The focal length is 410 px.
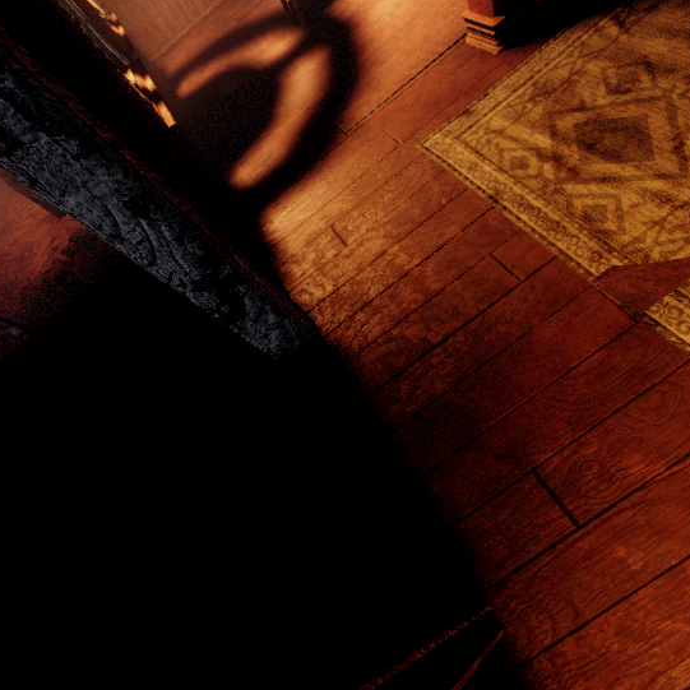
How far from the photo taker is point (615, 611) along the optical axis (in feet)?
4.55

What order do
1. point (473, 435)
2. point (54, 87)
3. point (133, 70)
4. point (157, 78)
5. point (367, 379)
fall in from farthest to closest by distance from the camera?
1. point (157, 78)
2. point (133, 70)
3. point (367, 379)
4. point (473, 435)
5. point (54, 87)

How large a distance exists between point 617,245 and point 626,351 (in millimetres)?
537

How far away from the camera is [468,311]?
2115 millimetres

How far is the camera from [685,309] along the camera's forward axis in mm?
1667

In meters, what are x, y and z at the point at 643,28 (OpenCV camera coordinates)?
(1.76, -1.87, 2.37)

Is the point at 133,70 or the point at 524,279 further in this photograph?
the point at 133,70

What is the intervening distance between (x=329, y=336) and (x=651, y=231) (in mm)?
1681

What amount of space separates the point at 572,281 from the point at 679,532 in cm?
111

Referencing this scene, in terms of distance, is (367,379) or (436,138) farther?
(436,138)

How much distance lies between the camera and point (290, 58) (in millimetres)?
4248

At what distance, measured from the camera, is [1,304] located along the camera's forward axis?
708 cm

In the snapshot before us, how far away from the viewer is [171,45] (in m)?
6.05

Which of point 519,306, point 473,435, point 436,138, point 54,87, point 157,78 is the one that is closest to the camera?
point 54,87

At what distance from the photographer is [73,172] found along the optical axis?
4.46 feet

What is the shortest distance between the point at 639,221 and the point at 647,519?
1331mm

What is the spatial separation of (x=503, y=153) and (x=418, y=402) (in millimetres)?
1604

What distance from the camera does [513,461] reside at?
1.72m

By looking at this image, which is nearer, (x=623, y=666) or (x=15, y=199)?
(x=623, y=666)

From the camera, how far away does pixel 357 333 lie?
2.36 metres

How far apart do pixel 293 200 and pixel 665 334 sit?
2.52 meters

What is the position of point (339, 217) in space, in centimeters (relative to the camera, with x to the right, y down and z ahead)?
(-3, -89, 286)

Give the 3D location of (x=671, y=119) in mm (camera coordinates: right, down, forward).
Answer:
(1673, -1155, 2055)
